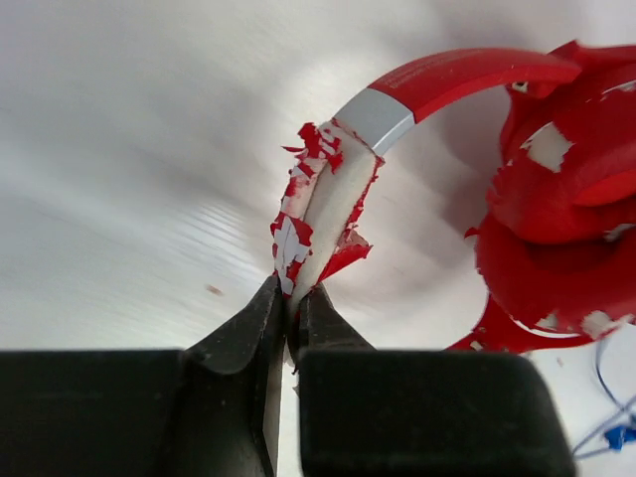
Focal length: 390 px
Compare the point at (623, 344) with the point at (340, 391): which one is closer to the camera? point at (340, 391)
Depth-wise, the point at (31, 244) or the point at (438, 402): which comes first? point at (438, 402)
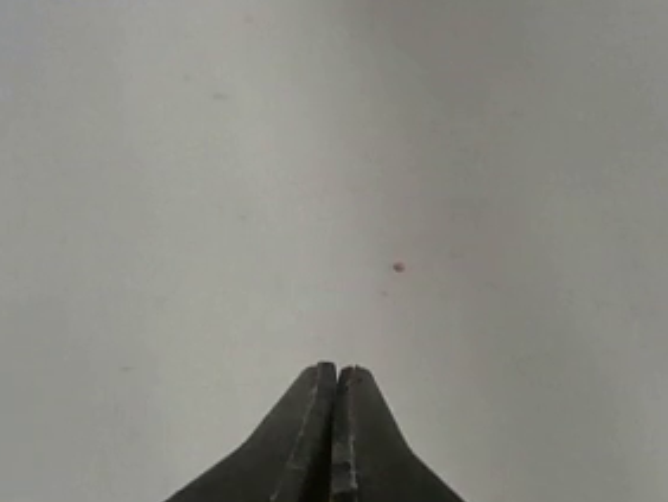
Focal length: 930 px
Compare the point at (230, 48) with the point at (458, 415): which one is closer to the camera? point at (458, 415)
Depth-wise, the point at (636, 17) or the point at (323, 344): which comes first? point at (323, 344)
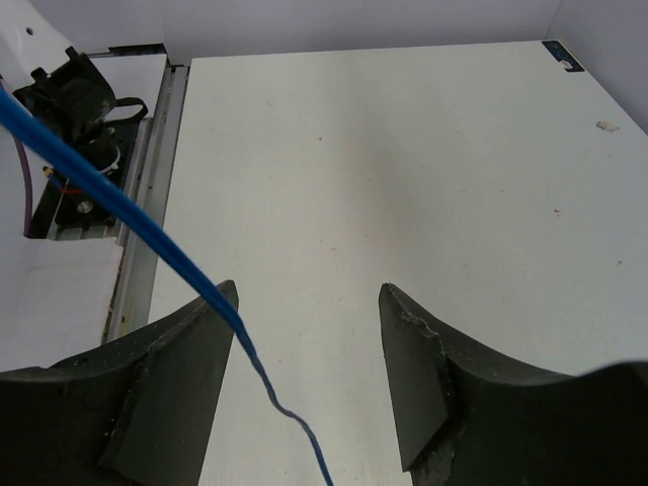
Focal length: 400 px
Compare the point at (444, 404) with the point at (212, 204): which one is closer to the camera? point at (444, 404)
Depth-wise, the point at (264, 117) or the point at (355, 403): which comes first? point at (355, 403)
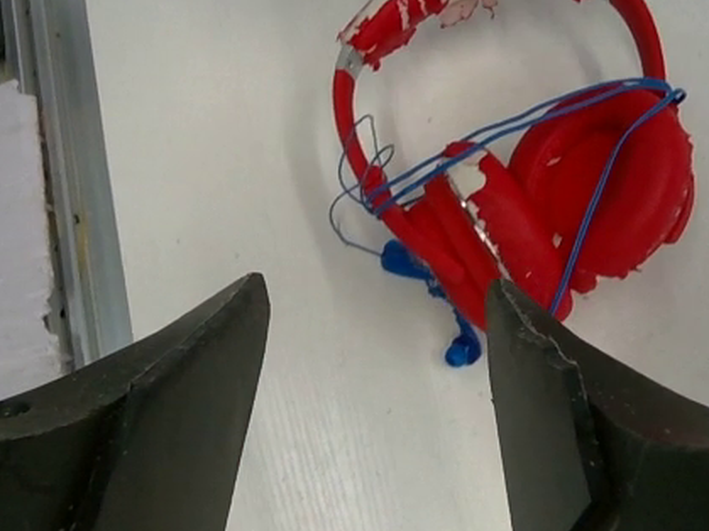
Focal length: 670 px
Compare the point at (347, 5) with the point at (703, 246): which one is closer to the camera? point at (703, 246)
